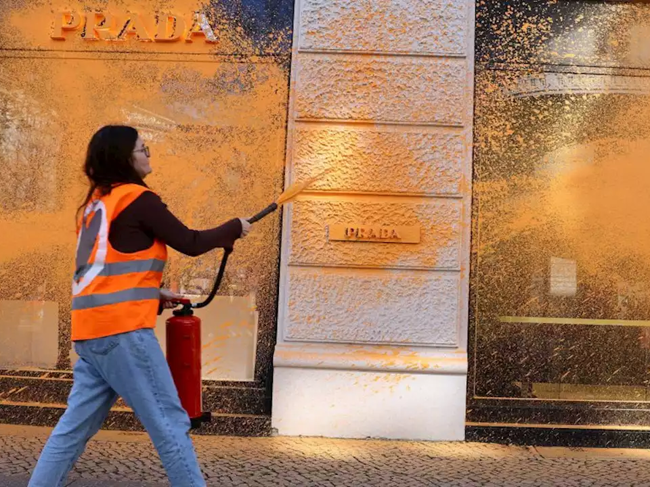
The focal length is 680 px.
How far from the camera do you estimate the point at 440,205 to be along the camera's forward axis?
469cm

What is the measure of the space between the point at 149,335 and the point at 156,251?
31cm

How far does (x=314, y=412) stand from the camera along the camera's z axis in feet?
14.8

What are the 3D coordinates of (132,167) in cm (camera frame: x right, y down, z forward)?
(-74, -29, 260)

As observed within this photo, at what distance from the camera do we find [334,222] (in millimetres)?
4639

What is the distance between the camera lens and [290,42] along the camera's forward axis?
16.0ft

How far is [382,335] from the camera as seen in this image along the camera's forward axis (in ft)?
15.1

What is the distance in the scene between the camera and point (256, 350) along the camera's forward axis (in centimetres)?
477

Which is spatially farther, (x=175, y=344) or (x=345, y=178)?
(x=345, y=178)

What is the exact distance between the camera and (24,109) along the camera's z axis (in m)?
4.93

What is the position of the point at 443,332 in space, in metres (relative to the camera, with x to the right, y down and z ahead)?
(0.79, 0.60, 4.62)

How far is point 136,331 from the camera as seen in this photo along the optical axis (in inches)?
96.2

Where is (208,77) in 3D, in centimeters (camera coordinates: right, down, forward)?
(-84, -121, 493)

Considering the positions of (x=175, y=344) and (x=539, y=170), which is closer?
(x=175, y=344)

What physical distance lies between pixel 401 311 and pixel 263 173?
4.50 ft

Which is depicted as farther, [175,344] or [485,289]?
[485,289]

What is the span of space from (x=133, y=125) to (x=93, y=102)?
13.4 inches

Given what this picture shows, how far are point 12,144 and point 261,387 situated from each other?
2.53 metres

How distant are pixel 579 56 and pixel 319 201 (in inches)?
86.2

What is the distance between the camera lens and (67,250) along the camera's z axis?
486 cm

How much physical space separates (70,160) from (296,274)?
73.8 inches
